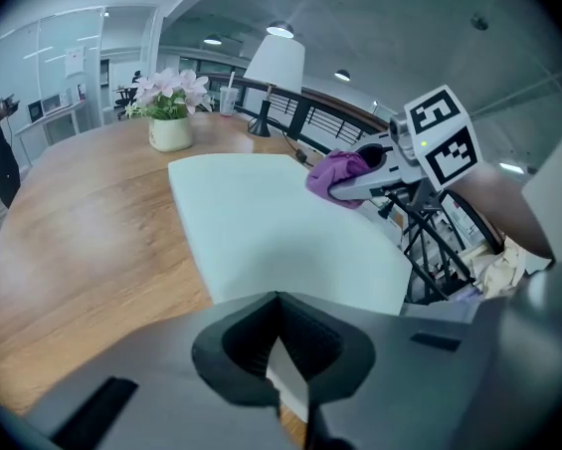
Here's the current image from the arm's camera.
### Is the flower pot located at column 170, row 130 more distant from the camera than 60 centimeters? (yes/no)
No

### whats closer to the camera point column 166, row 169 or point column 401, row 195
Point column 401, row 195

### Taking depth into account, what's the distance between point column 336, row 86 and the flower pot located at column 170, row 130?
559.0 centimeters

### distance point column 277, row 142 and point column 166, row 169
40.8 centimeters

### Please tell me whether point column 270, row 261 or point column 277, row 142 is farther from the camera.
Point column 277, row 142

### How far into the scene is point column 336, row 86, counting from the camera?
346.9 centimeters

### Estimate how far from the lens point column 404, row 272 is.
16.7 centimeters

